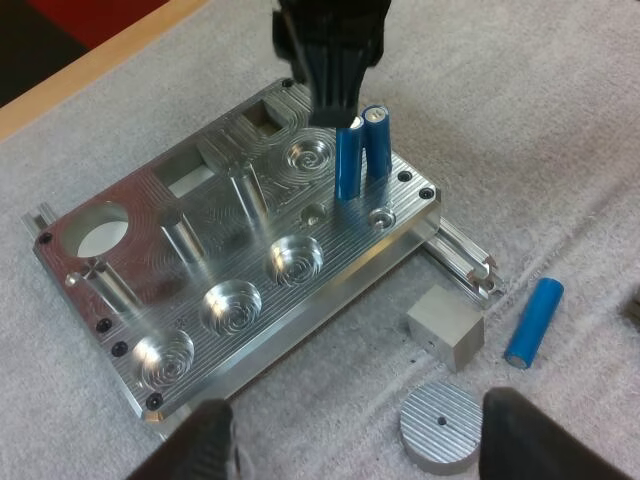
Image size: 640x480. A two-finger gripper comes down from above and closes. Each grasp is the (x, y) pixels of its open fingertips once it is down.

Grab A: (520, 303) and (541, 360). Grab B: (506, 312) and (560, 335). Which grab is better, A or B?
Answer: B

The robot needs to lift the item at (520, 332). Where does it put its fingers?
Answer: [[504, 312], [562, 336]]

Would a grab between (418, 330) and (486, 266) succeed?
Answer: No

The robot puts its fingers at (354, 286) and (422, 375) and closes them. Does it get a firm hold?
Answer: No

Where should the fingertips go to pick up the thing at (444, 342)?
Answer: [[397, 331], [491, 339]]

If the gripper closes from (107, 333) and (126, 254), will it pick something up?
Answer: Yes

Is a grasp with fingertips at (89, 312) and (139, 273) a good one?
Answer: Yes

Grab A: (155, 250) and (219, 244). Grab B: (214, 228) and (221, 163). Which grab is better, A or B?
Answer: A

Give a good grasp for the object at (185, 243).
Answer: [[161, 258], [211, 230]]

